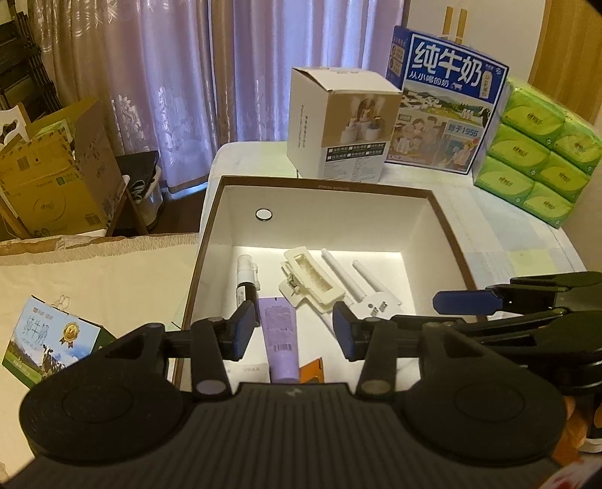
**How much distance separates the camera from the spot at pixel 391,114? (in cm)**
About 38.7 cm.

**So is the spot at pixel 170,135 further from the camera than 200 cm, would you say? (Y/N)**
N.

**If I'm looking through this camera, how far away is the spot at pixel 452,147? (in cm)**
About 50.2 cm.

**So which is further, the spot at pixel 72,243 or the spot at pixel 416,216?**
The spot at pixel 72,243.

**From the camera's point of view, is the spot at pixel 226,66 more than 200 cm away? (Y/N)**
N.

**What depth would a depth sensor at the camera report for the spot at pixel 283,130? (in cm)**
About 140.3 cm.

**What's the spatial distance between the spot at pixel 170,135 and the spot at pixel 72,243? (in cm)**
About 86.2 cm.

